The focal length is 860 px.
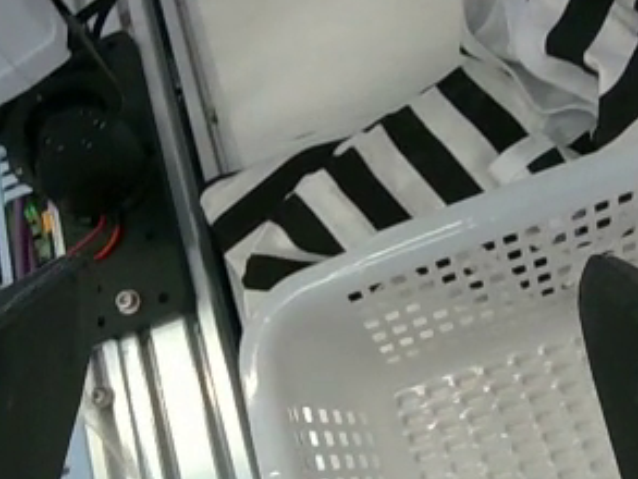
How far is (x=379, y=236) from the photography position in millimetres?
366

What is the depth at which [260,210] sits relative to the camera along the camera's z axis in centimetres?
48.9

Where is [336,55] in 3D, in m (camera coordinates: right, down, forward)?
(0.011, -0.114, 0.518)

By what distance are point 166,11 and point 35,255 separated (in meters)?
0.187

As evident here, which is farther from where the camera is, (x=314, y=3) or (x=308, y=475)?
(x=314, y=3)

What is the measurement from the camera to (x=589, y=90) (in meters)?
0.384

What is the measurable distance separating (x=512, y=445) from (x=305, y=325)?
0.128 meters

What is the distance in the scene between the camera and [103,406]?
1.600 ft

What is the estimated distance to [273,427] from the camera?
1.162 feet

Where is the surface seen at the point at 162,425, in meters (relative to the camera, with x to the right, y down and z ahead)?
(-0.085, 0.101, 0.480)

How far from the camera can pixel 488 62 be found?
1.456 ft

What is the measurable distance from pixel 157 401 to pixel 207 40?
236mm

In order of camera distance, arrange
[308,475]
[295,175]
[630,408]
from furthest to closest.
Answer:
[295,175]
[308,475]
[630,408]

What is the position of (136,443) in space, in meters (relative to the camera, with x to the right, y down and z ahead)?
(-0.099, 0.110, 0.479)

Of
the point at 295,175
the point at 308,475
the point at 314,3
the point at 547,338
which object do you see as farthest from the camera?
the point at 314,3

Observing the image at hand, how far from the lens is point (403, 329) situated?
412 mm

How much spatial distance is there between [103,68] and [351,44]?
0.532ft

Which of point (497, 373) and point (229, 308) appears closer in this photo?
point (497, 373)

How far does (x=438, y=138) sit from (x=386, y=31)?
0.356 ft

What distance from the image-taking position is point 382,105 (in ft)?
1.638

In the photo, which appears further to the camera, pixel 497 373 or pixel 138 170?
pixel 138 170

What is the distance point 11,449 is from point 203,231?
1.316 feet

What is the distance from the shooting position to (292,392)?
0.373 meters
